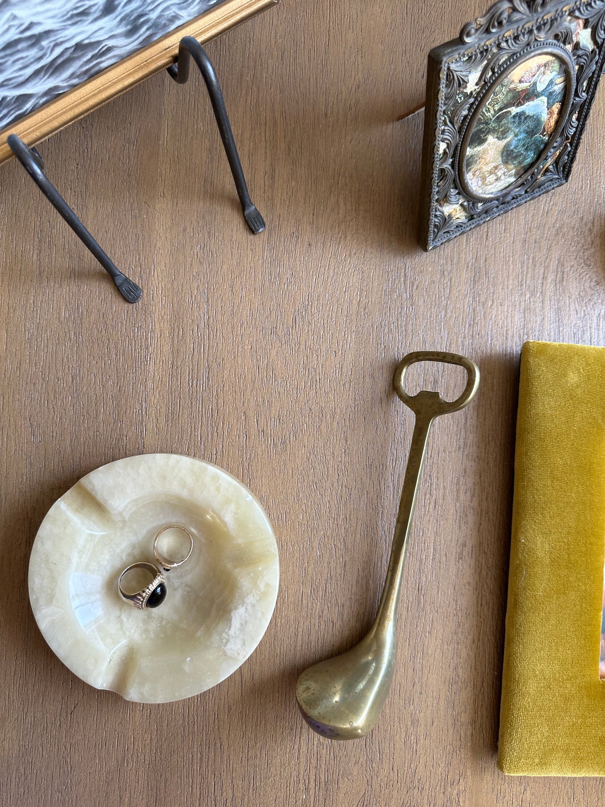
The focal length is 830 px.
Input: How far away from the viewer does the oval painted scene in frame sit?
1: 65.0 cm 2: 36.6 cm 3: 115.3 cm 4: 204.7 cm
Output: 2: 36.6 cm
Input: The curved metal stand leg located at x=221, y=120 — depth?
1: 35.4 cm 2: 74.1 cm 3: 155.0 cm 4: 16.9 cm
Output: 1: 35.4 cm
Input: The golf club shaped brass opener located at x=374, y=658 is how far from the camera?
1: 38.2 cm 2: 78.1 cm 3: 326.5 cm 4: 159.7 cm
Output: 1: 38.2 cm
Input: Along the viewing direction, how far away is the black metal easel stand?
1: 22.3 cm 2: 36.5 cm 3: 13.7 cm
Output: 2: 36.5 cm
